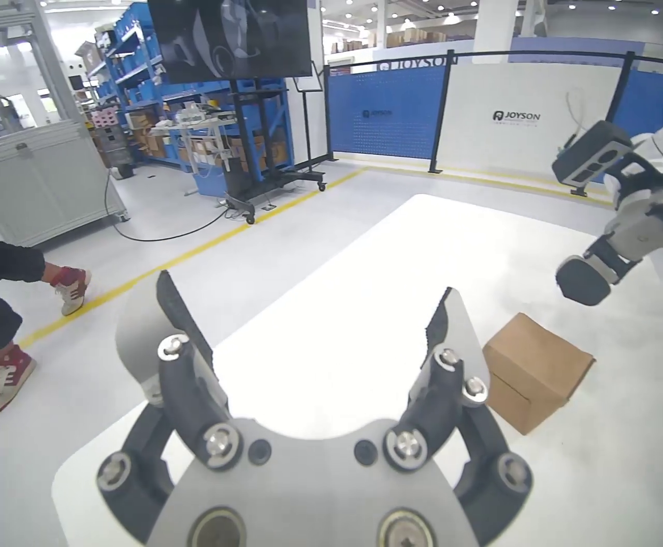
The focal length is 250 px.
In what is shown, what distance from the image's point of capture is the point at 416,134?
2821 millimetres

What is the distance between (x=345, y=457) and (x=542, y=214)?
268.4 cm

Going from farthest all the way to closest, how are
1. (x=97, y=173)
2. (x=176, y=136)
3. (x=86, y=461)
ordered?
(x=176, y=136)
(x=97, y=173)
(x=86, y=461)

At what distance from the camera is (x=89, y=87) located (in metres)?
4.29

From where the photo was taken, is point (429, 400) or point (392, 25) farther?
point (392, 25)

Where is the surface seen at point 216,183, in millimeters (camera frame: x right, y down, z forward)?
(-1054, -999, 2595)

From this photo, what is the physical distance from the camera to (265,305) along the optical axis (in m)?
1.29

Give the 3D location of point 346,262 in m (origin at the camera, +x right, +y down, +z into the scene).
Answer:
(0.064, -0.032, 0.518)

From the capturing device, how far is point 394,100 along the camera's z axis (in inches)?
109.12

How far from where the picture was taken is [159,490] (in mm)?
63

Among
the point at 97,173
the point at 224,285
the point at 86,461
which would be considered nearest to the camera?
the point at 86,461

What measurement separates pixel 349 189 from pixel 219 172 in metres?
1.37

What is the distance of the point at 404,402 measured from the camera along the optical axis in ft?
0.95

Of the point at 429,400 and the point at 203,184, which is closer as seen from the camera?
the point at 429,400

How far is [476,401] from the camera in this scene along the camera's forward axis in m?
0.07

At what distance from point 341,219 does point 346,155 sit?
2185mm

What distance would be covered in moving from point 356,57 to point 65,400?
4.90 metres

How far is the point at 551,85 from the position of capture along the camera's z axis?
1906 millimetres

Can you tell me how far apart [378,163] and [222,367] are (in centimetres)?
367.0

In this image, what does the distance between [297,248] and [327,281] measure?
1278mm

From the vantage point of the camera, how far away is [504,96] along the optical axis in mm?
2165

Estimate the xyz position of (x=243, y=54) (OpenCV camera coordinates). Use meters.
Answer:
(-0.539, -1.663, 1.748)

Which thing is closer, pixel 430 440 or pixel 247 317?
pixel 430 440
